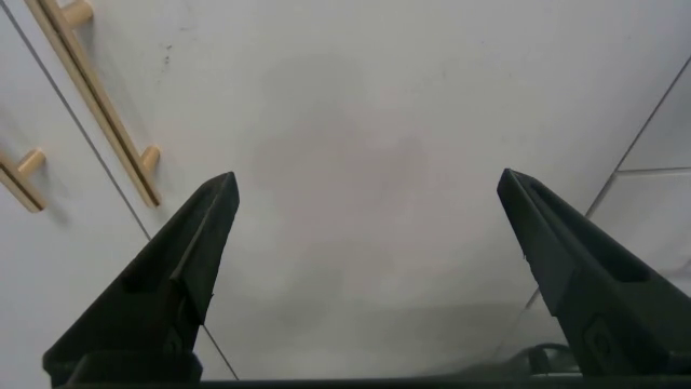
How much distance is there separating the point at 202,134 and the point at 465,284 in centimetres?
31.1

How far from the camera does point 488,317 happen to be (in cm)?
45.5

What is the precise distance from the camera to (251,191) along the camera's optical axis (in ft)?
0.864

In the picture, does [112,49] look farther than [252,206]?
No

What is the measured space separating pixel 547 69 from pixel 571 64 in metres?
0.014

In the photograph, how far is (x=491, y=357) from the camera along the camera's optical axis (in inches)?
22.52

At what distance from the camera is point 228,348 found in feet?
1.558

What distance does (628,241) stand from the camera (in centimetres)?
35.0

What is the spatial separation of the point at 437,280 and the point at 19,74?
368 mm

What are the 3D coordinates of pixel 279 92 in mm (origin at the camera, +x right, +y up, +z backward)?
(-39, 62, -206)

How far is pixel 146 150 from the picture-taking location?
0.750 feet

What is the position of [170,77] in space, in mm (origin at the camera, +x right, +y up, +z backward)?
(-97, 68, -194)

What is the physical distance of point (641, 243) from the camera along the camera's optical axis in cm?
35.5

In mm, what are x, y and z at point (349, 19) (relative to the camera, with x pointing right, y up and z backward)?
(2, 91, -179)

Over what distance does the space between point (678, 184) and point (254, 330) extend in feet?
1.496

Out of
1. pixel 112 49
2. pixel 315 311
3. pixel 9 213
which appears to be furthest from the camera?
pixel 315 311

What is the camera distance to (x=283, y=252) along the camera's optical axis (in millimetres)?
322

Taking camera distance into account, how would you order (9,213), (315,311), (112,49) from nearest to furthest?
(112,49) → (9,213) → (315,311)

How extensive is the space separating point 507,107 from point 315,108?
0.404 ft

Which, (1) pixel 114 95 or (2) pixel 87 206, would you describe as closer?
(1) pixel 114 95

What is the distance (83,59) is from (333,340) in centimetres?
41.7

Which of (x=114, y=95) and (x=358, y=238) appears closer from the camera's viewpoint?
(x=114, y=95)

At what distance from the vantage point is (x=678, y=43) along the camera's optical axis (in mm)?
203
